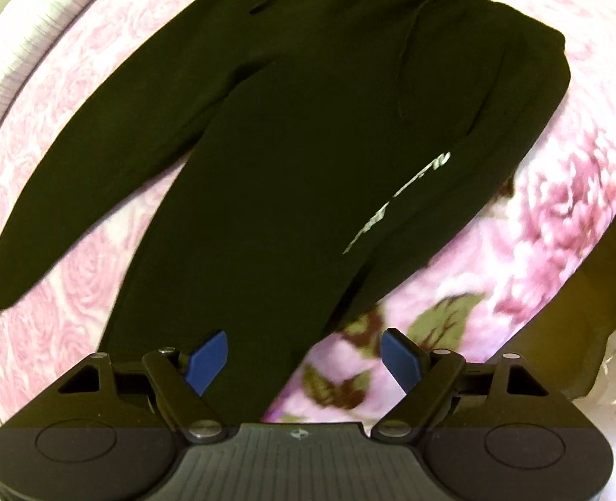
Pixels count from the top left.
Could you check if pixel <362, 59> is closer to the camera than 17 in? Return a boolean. true
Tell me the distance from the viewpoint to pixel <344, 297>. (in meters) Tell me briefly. From the lens, pixel <344, 297> is about 0.233 m away.
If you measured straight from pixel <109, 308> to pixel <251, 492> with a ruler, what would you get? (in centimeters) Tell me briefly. The Euclidean distance from pixel <109, 308> to pixel <251, 492> measures 33.5 cm.
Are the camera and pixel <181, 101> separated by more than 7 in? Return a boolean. true
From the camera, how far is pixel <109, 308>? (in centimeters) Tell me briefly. The distance between the lens and pixel <109, 308> is 30.1 cm.
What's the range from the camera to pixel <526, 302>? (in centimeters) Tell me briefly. Along the camera's viewing axis, pixel <526, 302> is 21.2 cm out.
